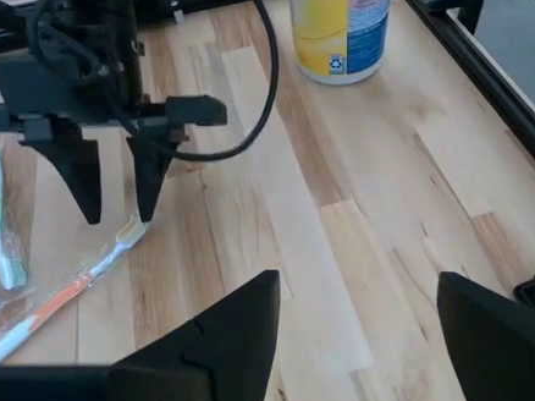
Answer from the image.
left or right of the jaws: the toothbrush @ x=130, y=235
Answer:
left
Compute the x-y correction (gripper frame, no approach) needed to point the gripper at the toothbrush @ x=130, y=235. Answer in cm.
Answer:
18.6 cm left; 8.6 cm down
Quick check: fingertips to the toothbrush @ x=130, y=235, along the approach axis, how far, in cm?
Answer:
around 23.7 cm
